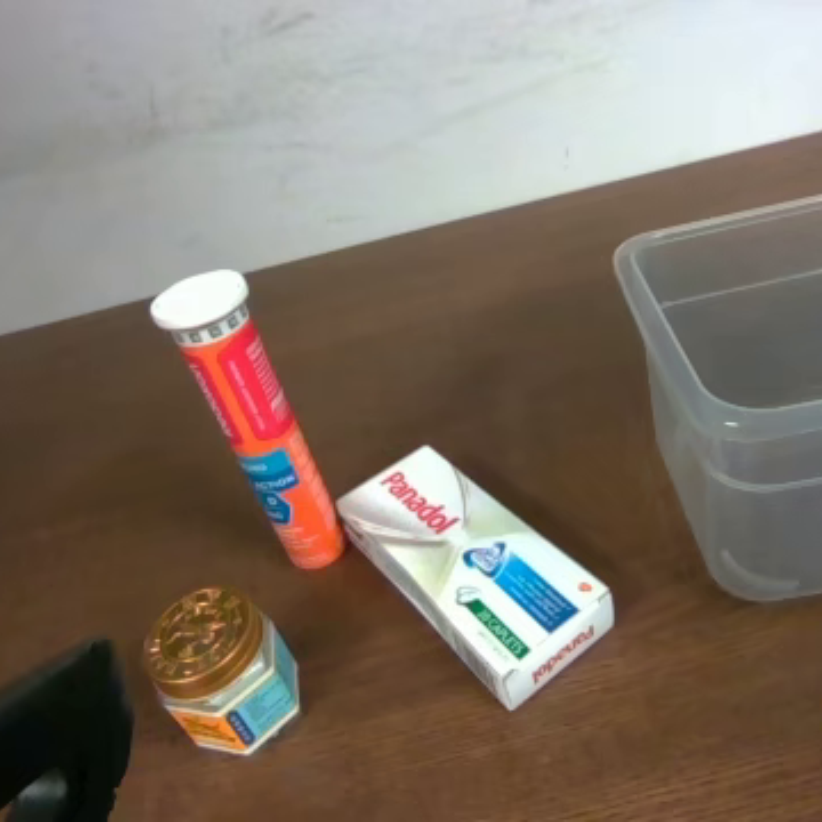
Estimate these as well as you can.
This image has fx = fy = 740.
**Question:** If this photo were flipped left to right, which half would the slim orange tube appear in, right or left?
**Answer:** right

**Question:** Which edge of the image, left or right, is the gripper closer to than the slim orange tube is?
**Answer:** right

